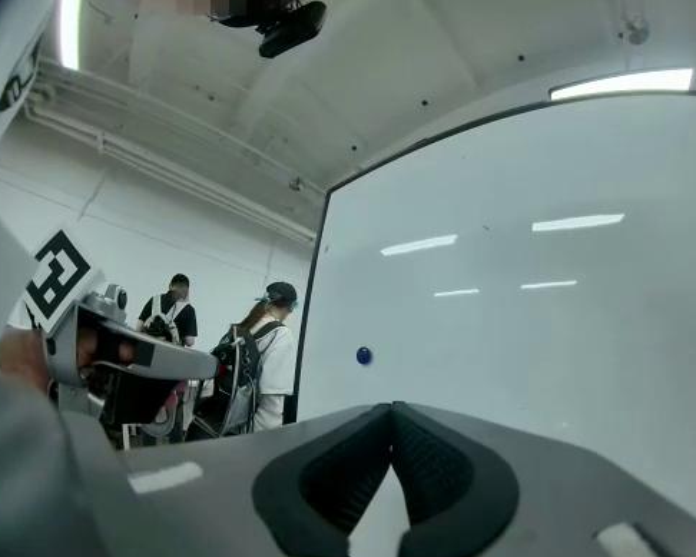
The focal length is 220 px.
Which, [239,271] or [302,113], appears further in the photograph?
[239,271]

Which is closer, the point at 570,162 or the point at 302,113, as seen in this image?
the point at 570,162

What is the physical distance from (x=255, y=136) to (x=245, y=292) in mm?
2030

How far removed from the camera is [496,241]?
0.255 meters

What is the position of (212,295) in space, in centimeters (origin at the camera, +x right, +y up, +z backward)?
(-167.7, -18.7, -254.8)

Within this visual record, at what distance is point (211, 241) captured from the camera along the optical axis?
2.632 metres

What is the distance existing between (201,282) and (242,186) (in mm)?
1267

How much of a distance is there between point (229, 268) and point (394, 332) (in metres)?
2.888

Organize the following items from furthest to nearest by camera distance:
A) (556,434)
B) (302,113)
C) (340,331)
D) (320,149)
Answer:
(320,149)
(302,113)
(340,331)
(556,434)

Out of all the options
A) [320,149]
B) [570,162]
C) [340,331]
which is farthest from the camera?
[320,149]

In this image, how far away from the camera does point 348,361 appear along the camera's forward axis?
0.381m

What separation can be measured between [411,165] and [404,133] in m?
2.370

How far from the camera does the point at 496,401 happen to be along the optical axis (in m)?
0.193

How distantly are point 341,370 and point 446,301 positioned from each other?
0.232 m

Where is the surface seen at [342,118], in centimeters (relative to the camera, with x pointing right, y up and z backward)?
(-12.3, 185.2, -224.6)

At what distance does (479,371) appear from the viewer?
220mm

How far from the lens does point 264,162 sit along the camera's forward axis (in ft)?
8.338

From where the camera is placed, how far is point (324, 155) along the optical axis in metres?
2.792

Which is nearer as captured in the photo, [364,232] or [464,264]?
[464,264]

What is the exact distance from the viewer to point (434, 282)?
0.307 meters

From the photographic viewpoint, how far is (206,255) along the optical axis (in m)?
2.579

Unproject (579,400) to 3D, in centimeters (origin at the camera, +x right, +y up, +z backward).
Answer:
(23.9, -12.8, -12.6)

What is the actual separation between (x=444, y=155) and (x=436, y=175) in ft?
0.171
